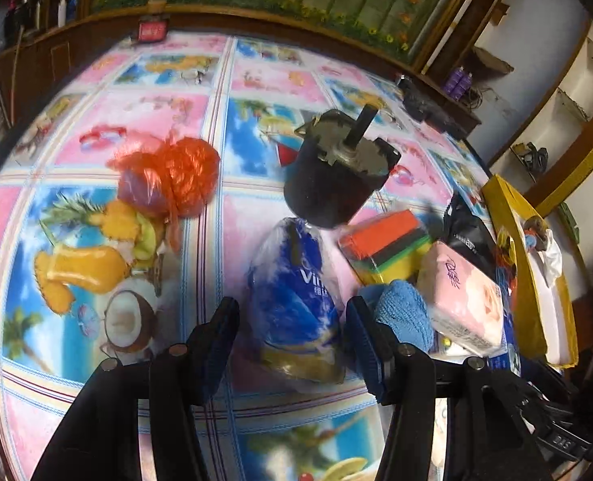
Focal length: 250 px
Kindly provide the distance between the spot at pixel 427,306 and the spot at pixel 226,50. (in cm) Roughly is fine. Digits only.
44
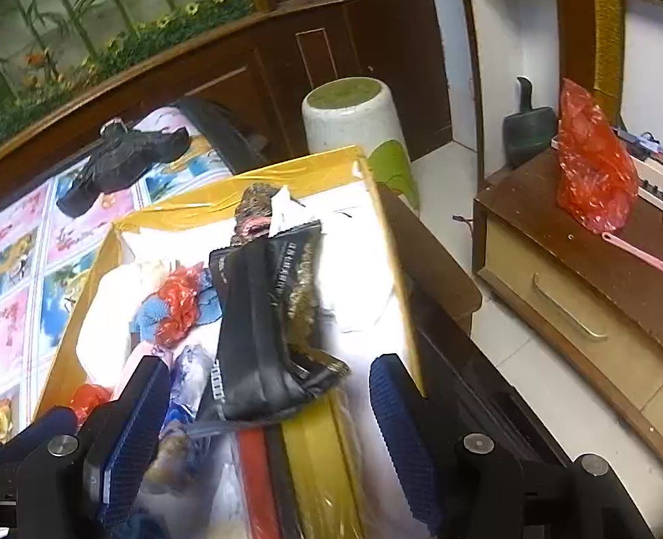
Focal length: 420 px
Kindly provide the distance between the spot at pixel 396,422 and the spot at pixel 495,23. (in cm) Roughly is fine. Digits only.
124
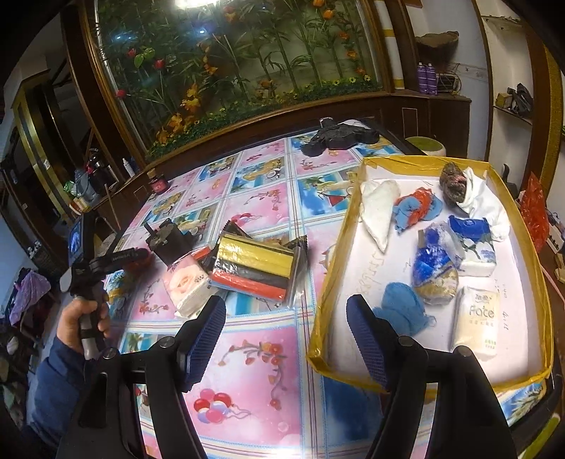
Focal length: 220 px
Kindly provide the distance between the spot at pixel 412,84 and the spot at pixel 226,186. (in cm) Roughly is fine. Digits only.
143
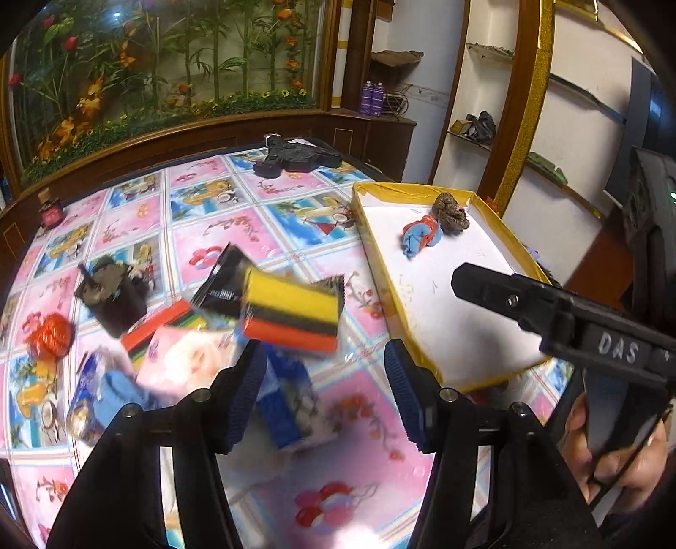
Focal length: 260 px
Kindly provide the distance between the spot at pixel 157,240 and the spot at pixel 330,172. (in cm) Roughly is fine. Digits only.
36
